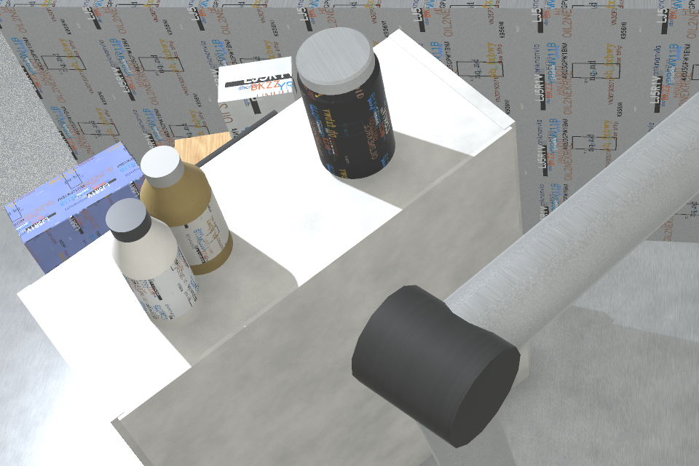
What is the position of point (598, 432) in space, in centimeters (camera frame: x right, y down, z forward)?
(27.8, 22.3, 128.0)

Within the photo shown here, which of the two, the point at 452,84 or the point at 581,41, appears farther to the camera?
the point at 581,41

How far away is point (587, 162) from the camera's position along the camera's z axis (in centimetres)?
177.5

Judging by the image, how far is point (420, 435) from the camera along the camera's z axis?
4.074ft

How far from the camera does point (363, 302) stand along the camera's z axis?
3.243 feet

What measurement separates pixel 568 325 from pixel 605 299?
2.25 inches

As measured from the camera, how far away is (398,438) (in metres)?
1.211

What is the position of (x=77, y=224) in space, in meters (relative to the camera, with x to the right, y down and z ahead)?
(-0.310, -0.010, 1.305)

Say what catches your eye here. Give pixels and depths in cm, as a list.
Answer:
- jar (346, 102): 87.5 cm

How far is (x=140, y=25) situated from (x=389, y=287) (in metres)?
0.838

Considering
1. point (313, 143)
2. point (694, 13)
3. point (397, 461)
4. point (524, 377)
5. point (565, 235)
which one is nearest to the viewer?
point (565, 235)

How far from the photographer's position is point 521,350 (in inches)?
50.15

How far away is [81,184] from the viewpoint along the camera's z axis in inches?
51.78

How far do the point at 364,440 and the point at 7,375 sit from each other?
533mm

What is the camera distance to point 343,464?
1.165 meters

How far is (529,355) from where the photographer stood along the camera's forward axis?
4.288ft

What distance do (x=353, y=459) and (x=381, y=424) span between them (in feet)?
0.157

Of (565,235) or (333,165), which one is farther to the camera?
(333,165)
